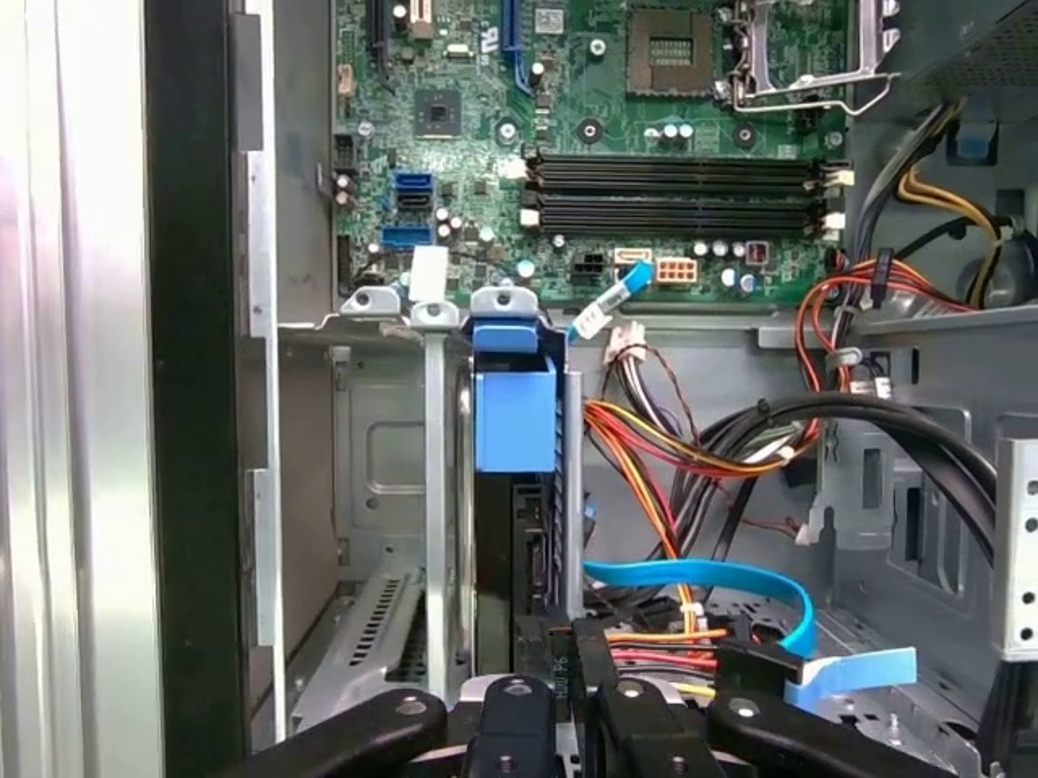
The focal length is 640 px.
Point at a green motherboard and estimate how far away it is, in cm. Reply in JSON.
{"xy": [649, 98], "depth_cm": 30.3}
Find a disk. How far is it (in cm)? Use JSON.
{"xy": [516, 414], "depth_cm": 16.8}
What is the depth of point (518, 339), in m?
0.162
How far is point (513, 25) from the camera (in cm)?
29.1
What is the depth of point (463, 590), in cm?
17.7
